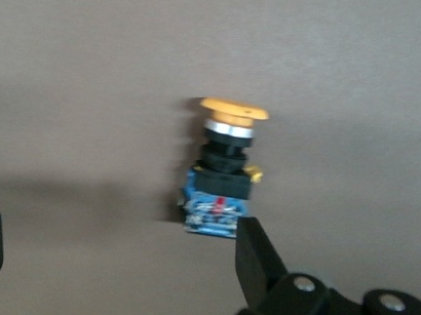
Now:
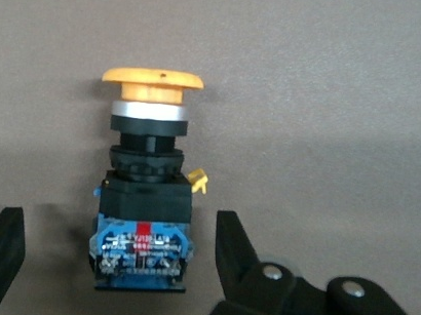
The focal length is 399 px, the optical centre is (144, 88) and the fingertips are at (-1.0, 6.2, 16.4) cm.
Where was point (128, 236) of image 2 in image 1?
[211, 204]
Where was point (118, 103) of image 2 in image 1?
[210, 121]
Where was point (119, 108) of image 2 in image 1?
[211, 124]
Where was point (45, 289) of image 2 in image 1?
[145, 231]
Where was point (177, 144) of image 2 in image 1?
[244, 150]
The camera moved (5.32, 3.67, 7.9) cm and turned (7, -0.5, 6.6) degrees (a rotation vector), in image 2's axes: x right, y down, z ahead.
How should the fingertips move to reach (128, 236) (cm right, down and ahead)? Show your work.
Same point in image 1: (211, 204)
Lens distortion: small
With the camera's turn undone = (211, 204) rotated by (-7, 0.5, -6.6) degrees = (234, 250)
Disparity in x = 234 - 128 = 106 px
Pixels from centre = 234 - 144 = 90 px
Depth = (focal length · move right - pixels from centre · move ahead) / disparity = (399 · 5.32 - 90 · 7.9) / 106 = (2122.68 - 711) / 106 = 1411.68 / 106 = 13.3 cm
Right of the camera = (x - centre x) · depth / focal length = (128 - 144) · 13.3 / 399 = -0.5 cm
Down from the camera = (y - centre y) · depth / focal length = (236 - 88) · 13.3 / 399 = 4.9 cm
Offset = (right, down, depth) - fingertips = (-0.5, 4.9, 13.3) - (-1.0, 6.2, 16.4) = (0.5, -1.3, -3.1) cm
Would the fingertips close on that exact spot? maybe
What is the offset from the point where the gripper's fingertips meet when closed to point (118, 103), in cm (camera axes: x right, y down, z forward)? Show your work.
Same point in image 1: (210, 121)
Lens distortion: small
With the camera's turn undone = (210, 121) rotated by (-7, 0.5, -6.6) degrees = (221, 163)
Disparity in x = 221 - 118 = 103 px
Pixels from centre = 221 - 144 = 77 px
Depth = (focal length · move right - pixels from centre · move ahead) / disparity = (399 · 5.32 - 77 · 7.9) / 103 = (2122.68 - 608.3) / 103 = 1514.38 / 103 = 14.7 cm
Right of the camera = (x - centre x) · depth / focal length = (118 - 144) · 14.7 / 399 = -1.0 cm
Down from the camera = (y - centre y) · depth / focal length = (103 - 88) · 14.7 / 399 = 0.6 cm
Offset = (right, down, depth) - fingertips = (-1.0, 0.6, 14.7) - (-1.0, 6.2, 16.4) = (0.0, -5.6, -1.7) cm
Would the fingertips close on that exact spot? no
